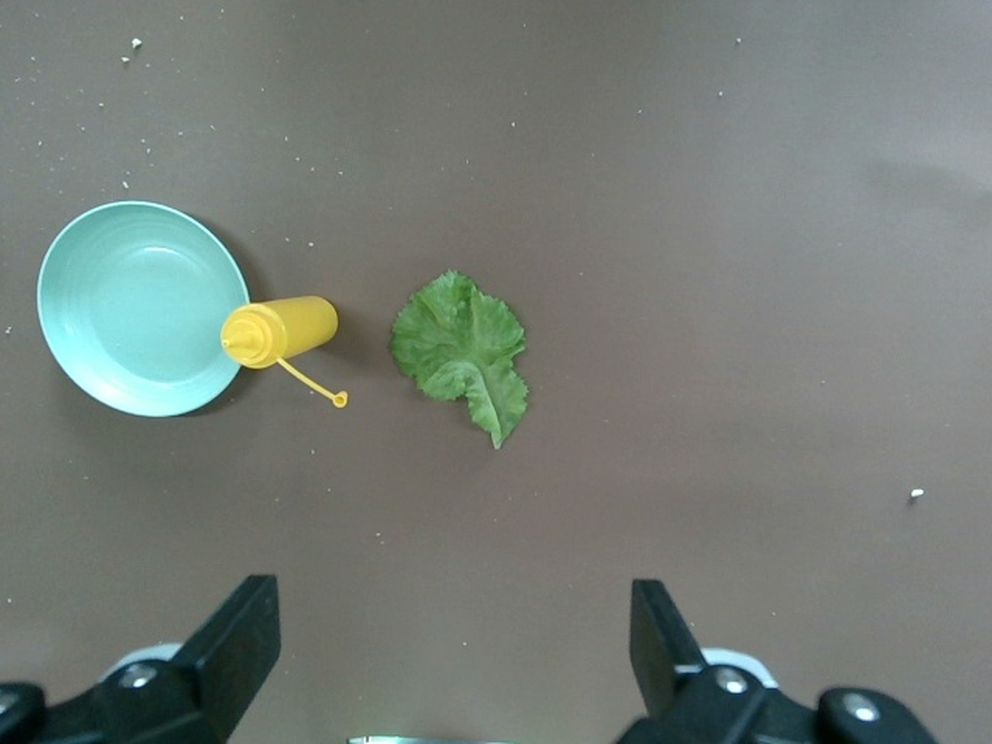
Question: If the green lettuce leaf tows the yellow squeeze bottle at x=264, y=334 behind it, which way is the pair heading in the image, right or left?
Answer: right

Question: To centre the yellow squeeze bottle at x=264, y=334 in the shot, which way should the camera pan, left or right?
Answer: left

